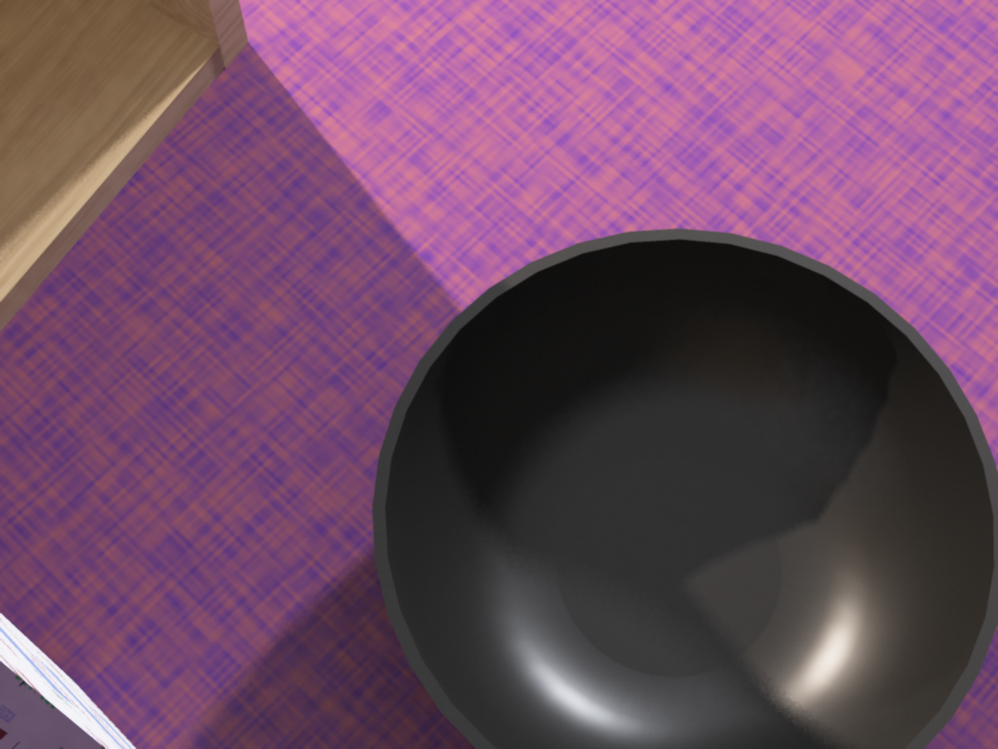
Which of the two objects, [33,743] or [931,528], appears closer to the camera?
[33,743]

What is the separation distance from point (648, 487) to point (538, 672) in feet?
0.19

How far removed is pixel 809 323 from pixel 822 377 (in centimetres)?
1.5

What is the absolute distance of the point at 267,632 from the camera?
1.382 ft

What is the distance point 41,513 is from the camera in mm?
432

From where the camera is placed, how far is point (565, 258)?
408 millimetres

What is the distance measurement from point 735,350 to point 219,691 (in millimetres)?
158

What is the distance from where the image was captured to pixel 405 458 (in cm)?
39.8

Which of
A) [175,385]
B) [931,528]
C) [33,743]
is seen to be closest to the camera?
[33,743]

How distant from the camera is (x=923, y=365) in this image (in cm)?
40.1

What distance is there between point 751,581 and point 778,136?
13.4cm

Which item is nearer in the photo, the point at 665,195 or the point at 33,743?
the point at 33,743

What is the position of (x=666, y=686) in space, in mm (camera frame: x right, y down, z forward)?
(42, 77, 413)

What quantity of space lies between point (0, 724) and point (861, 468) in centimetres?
26.3

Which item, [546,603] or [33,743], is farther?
[546,603]

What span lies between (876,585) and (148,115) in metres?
0.23

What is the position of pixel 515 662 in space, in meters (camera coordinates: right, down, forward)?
(0.004, 0.071, 0.408)

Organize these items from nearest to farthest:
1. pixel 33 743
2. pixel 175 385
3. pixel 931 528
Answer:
pixel 33 743
pixel 931 528
pixel 175 385

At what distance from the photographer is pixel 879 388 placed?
417 millimetres

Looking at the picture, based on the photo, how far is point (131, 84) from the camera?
46.9cm

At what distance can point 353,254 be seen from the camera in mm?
462

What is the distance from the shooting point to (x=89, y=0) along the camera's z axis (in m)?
0.48

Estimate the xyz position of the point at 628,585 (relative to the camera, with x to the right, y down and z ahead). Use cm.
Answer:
(3.3, 5.4, 42.3)
